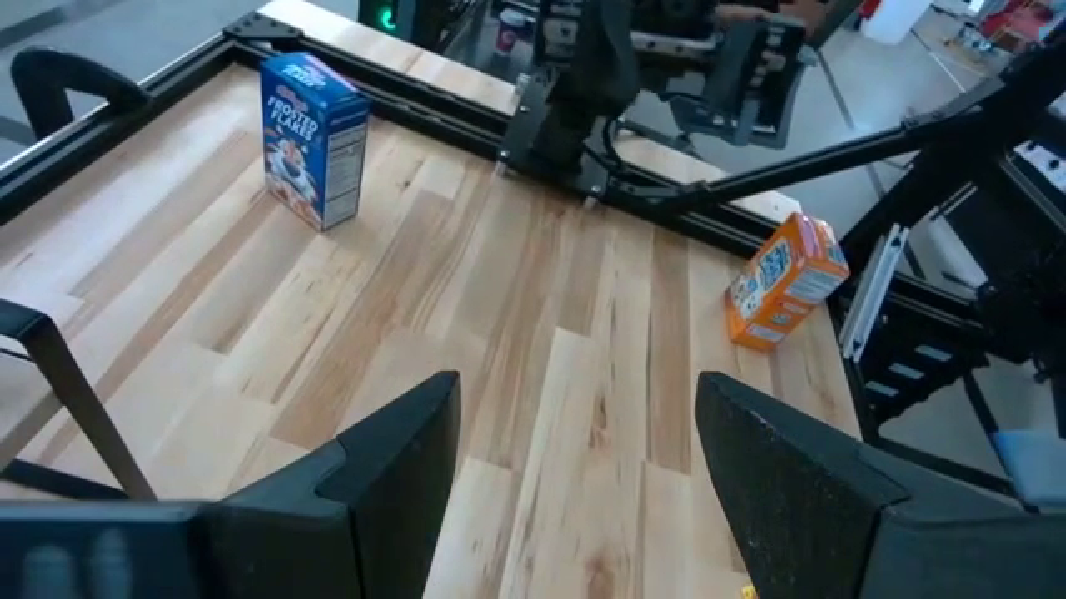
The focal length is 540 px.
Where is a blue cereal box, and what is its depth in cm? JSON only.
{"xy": [317, 108], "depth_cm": 38.8}
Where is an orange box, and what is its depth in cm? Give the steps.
Location: (793, 273)
Opposite edges: (729, 335), (832, 233)
Size in the image = √((832 − 729)² + (335 − 233)²) = 145 px
True size ≈ 13.3 cm
Depth = focal length × true size / size in the image = 540 × 13.3 / 145 = 49.5 cm
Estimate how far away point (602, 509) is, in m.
0.39
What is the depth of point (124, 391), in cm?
33.7
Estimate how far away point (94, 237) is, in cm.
39.8
